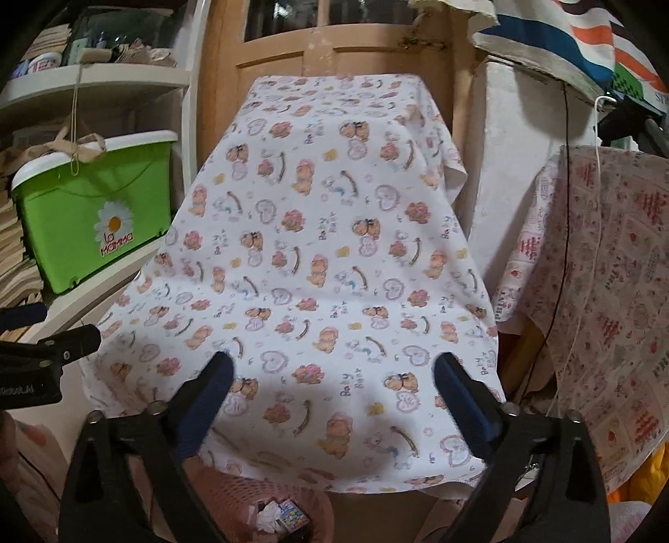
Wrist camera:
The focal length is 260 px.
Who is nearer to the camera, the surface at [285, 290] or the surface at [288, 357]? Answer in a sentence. The surface at [288, 357] is closer to the camera.
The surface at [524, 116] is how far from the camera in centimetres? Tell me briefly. 30.3 cm.
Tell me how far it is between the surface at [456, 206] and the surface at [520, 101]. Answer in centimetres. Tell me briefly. Roughly 29.1 cm.
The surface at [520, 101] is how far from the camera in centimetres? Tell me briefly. Close to 29.3 cm.
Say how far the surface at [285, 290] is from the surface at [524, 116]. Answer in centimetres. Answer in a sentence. I get 54.1 cm.
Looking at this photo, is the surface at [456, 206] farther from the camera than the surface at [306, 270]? Yes.
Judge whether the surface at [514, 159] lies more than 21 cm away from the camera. Yes.
